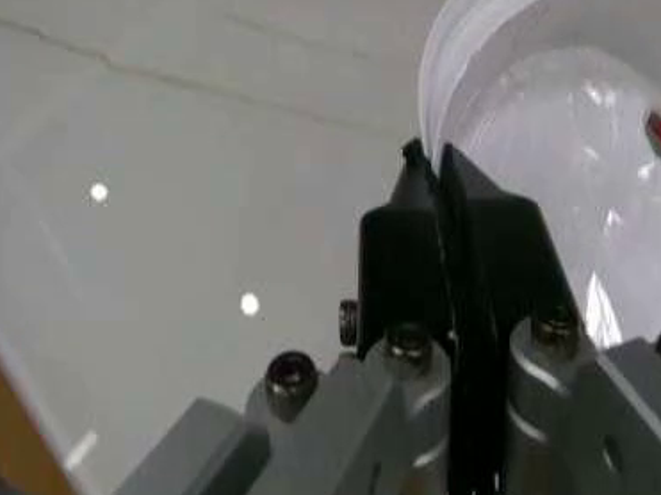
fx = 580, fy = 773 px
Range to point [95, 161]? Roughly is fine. 11 inches
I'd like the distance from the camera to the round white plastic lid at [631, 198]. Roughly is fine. 6 inches
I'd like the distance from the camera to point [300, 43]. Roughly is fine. 11 inches
